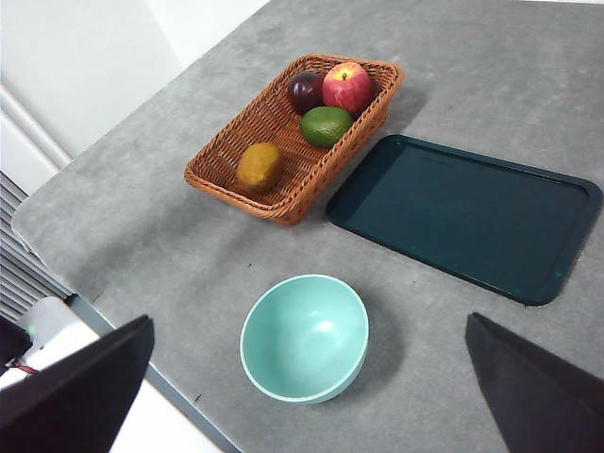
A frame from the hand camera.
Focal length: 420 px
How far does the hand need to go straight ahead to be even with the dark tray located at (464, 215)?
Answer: That'd be 336 mm.
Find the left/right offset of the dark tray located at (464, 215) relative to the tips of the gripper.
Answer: Should be 170 mm to the right.
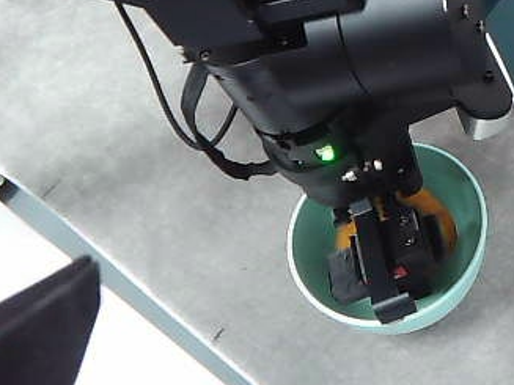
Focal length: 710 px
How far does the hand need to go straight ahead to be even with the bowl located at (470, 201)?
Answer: That'd be 263 mm.
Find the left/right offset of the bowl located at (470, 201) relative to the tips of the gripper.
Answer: Should be 65 mm to the right.
